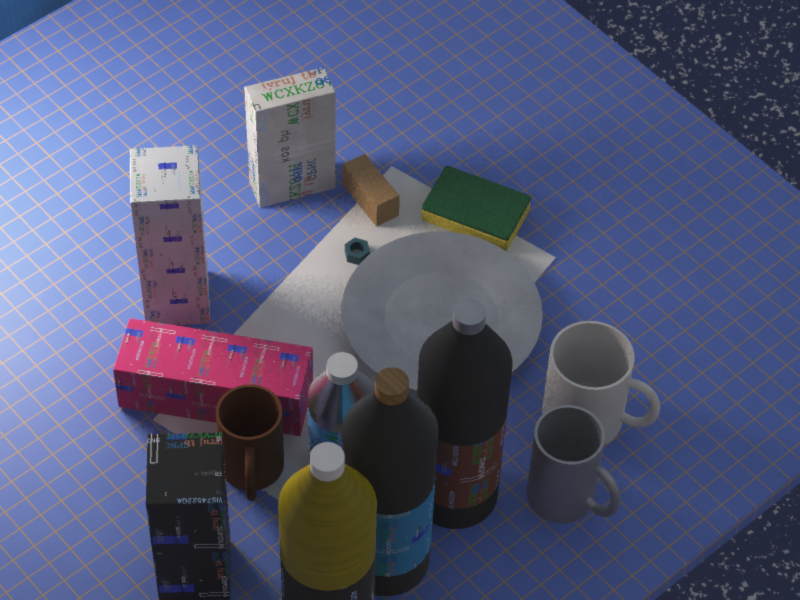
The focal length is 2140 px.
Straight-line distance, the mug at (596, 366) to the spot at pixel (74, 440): 1.8 feet.
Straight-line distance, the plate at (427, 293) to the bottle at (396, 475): 1.4 feet.
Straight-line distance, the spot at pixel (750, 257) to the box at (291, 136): 1.7 feet.
